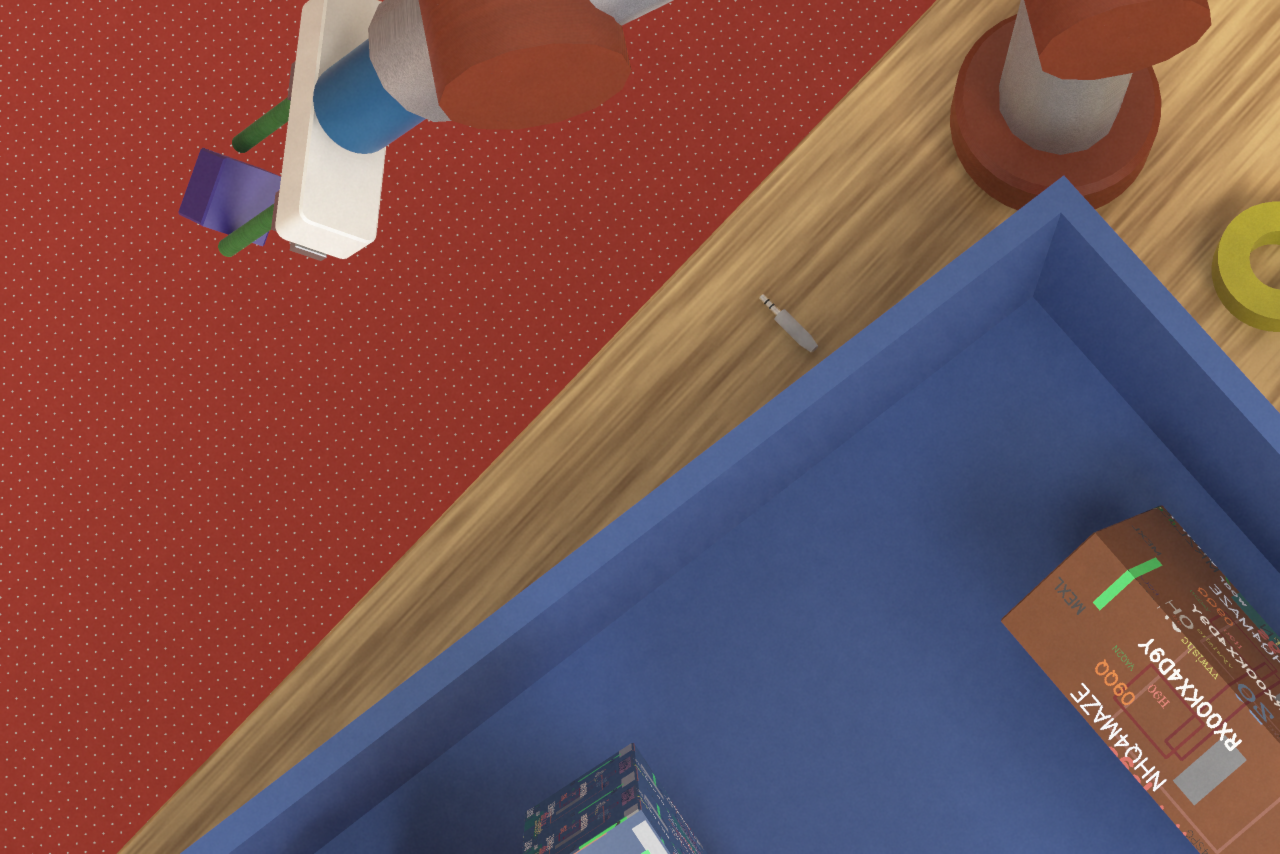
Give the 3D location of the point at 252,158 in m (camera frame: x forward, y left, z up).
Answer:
(2.580, 0.331, 0.230)

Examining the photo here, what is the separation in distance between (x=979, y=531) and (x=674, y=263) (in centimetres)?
106.2

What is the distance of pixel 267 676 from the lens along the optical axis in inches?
96.19

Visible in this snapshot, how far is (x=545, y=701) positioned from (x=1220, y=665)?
33.2 cm

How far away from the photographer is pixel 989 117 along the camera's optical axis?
5.074ft

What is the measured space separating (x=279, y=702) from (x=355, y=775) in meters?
0.113

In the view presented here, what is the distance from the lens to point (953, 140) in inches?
61.92

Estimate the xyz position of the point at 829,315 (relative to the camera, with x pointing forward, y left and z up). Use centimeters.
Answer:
(155.2, -9.7, 5.7)

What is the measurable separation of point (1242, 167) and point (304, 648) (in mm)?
1100

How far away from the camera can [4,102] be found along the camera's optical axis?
259.8 cm

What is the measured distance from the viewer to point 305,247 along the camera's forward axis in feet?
4.479

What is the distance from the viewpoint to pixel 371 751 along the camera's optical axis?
1377 millimetres

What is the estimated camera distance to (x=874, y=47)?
8.551 ft

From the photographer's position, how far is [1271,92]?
158.7 cm

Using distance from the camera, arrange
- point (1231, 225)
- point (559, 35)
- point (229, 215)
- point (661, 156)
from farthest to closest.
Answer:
point (661, 156)
point (1231, 225)
point (229, 215)
point (559, 35)

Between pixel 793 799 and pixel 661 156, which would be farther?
pixel 661 156

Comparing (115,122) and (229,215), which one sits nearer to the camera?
(229,215)

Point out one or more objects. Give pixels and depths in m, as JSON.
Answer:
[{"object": "plug", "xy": [791, 325], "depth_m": 1.542}]
